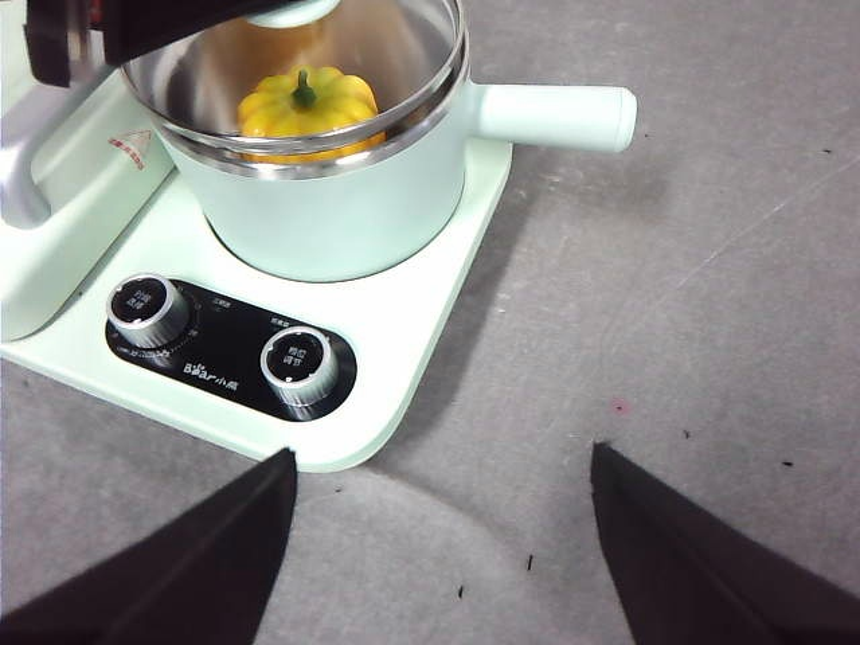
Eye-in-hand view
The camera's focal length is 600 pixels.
Query: Suppose a haze effect is added that grows stronger toward the bottom of the picture; which of the steamer near [341, 202] or the lid near [450, 47] looks hazier?
(1) the lid (2) the steamer
Result: (2)
Query: Measuring in pixels up from the bottom edge of the photo, is the steamer near [341, 202] at a greater height than the lid near [450, 47]?
(1) yes (2) no
Result: (2)
Query: Using column numbers that increase to the right, is the column of the yellow-orange pumpkin near [308, 104] the smaller number compared with the lid near [450, 47]?
(1) yes (2) no
Result: (1)
Query: In the horizontal range covered by the yellow-orange pumpkin near [308, 104] and the lid near [450, 47], is the yellow-orange pumpkin near [308, 104] at the left or right end?
(1) left (2) right
Result: (1)
